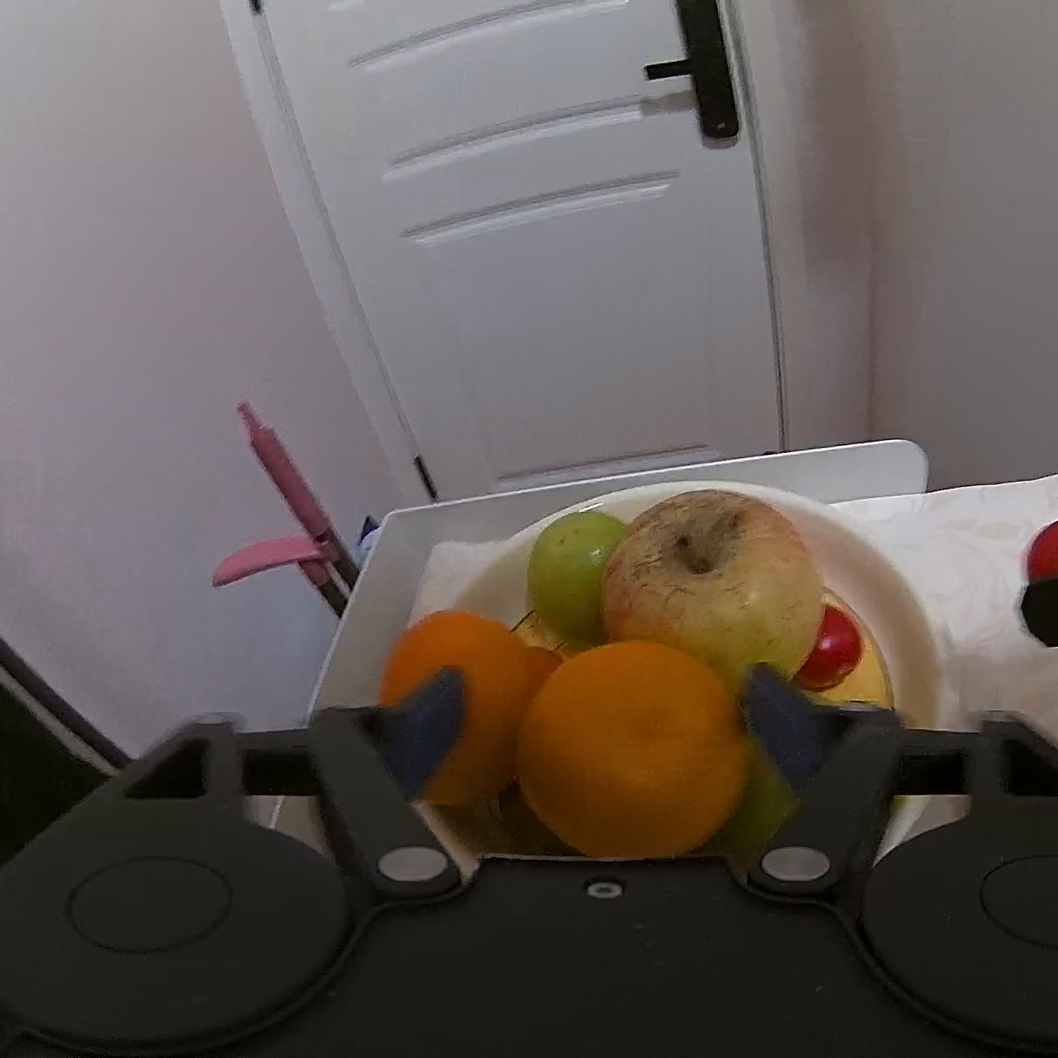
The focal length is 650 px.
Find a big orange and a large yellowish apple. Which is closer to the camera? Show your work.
Big orange: pixel (630, 746), depth: about 13.5 cm
Large yellowish apple: pixel (712, 573), depth: about 19.0 cm
Compare the depths: 13.5 < 19.0
Closer to the camera: big orange
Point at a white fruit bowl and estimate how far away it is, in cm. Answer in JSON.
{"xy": [853, 569], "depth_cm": 25.5}
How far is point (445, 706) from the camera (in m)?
0.12
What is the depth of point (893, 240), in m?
0.91
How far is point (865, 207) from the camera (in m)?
0.98
